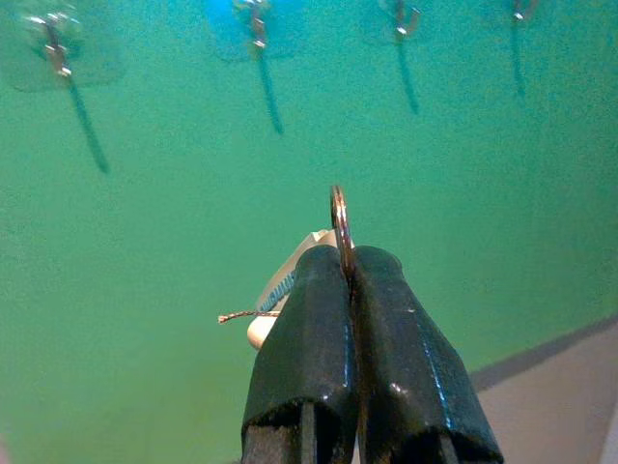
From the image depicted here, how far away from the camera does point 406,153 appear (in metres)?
0.294

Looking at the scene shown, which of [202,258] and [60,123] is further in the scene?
[202,258]

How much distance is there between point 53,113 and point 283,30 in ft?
0.452

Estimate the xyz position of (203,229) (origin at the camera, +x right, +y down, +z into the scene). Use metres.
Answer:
(-0.071, -0.001, 0.257)

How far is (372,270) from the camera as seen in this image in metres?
0.082

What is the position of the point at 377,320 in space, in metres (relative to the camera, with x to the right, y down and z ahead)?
(0.011, 0.015, 0.068)

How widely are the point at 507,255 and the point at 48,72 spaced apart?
0.365 metres

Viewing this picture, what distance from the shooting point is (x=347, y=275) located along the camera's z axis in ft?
0.284

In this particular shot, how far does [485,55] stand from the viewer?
0.293m

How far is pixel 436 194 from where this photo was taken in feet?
1.020

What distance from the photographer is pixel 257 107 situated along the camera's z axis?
0.248 meters

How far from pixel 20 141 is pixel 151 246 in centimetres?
8.9

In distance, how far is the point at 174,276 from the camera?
25.9 cm

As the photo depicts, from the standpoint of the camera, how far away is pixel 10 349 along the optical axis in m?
0.241

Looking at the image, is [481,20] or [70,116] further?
[481,20]

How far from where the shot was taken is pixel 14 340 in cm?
24.0

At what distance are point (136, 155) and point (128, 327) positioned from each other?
0.372 ft

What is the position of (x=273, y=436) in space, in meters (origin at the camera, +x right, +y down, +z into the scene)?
(-0.006, 0.031, 0.058)

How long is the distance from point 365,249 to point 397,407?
41 millimetres

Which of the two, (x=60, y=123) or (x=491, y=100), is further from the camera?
(x=491, y=100)

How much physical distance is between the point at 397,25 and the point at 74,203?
232mm

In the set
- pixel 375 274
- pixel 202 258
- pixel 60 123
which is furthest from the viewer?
pixel 202 258

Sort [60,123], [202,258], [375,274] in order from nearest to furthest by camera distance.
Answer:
[375,274]
[60,123]
[202,258]
